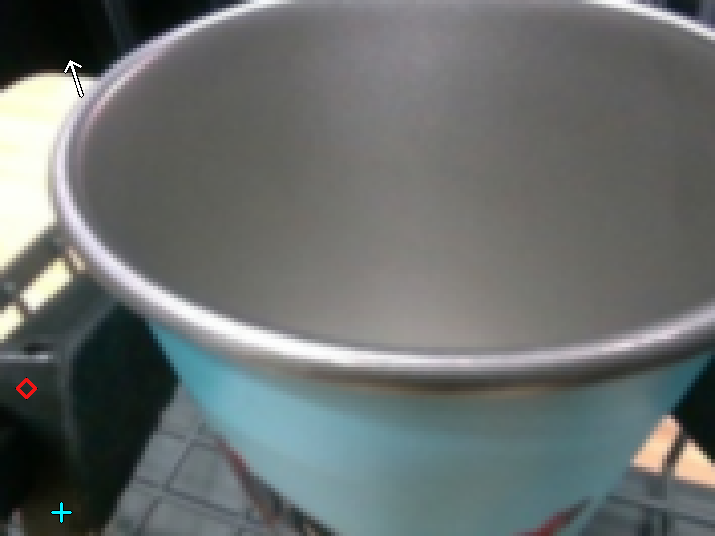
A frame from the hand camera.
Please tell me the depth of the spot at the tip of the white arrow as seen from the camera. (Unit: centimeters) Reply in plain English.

Estimated at 132.9 centimetres.

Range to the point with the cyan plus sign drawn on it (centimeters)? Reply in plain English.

It's 7.3 centimetres away.

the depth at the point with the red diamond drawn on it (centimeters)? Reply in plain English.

6.7 centimetres or so.

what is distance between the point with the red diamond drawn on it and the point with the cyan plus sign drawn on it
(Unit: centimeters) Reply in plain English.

About 1.7 centimetres, straight-line.

